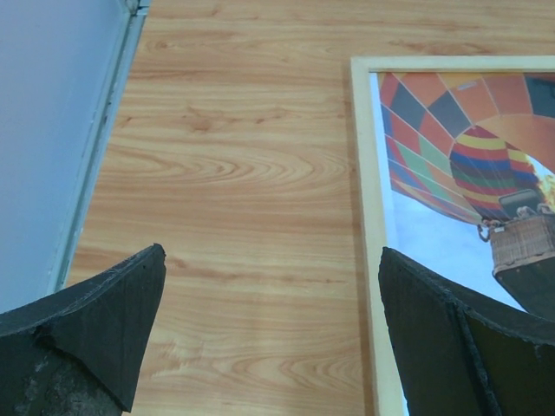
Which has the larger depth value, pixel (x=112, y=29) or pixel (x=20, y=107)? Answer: pixel (x=112, y=29)
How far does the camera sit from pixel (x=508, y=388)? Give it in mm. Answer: 68 mm
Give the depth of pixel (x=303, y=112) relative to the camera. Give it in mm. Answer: 451 mm
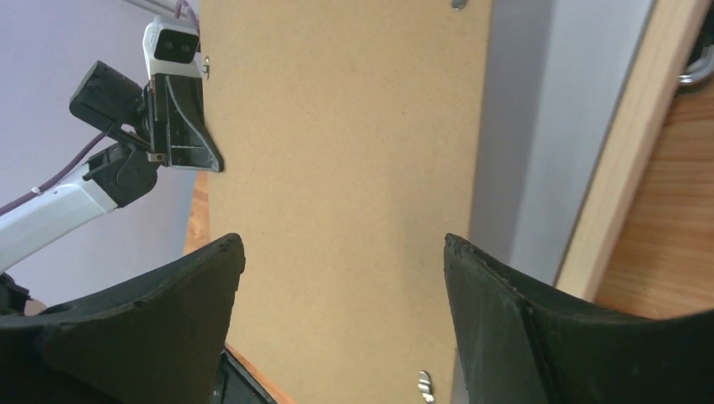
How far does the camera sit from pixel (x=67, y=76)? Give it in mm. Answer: 777 mm
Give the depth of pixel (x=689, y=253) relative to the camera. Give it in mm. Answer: 208 mm
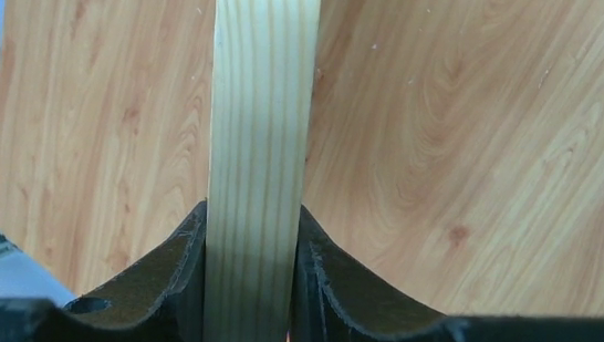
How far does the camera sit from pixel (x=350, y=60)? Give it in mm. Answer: 394 mm
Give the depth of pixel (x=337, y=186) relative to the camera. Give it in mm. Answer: 426 mm
